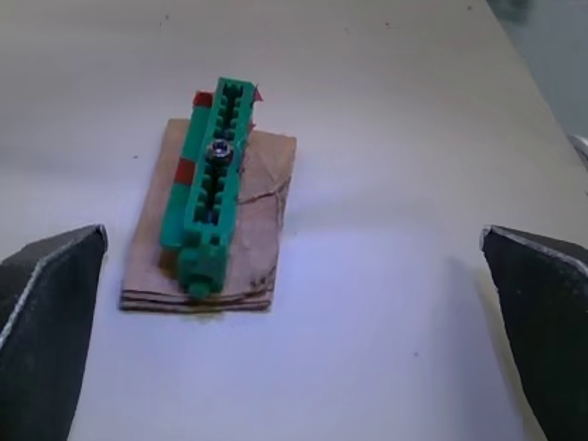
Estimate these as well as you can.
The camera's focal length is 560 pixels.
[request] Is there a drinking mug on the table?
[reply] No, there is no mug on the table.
[request] Distance from camera to the surface at <539, 289>: does it exceed 11 cm?
[reply] No.
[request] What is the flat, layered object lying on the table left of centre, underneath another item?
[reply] A piece of brown cardboard
[request] Give me the range from the camera to the surface at <433, 170>. (in centimeters)
[reply] About 12.8 cm.
[request] The surface at <246, 298> and the surface at <527, 178>: which one is nearer to the camera?
[reply] The surface at <246, 298>.
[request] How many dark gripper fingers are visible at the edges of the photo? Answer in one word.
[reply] Two
[request] Depth reading at the surface at <308, 286> in centimeters?
[reply] About 10.5 cm.
